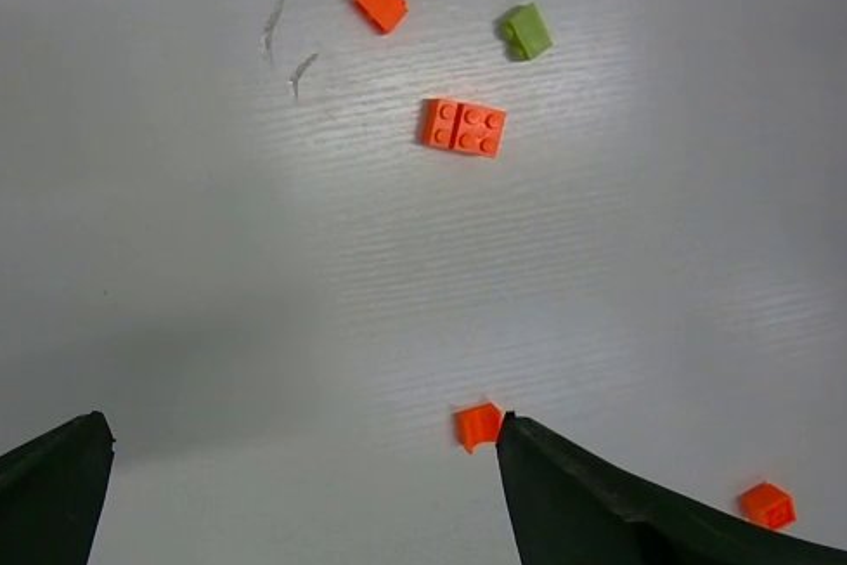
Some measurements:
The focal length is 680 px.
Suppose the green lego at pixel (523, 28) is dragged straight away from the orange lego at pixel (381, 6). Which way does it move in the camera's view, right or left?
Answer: right
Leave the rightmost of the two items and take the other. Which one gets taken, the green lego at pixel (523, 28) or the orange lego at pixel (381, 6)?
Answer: the orange lego
